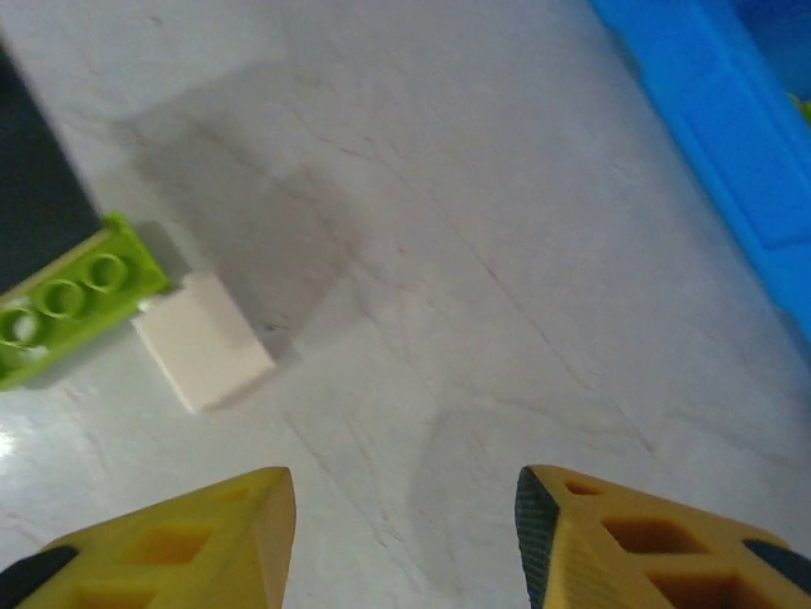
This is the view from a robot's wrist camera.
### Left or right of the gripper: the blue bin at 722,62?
right

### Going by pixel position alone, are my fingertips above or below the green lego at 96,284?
below

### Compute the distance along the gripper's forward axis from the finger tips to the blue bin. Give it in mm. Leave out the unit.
129

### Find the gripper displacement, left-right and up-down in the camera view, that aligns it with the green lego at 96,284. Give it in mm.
left by 107, then up by 3

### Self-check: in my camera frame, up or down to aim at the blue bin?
up

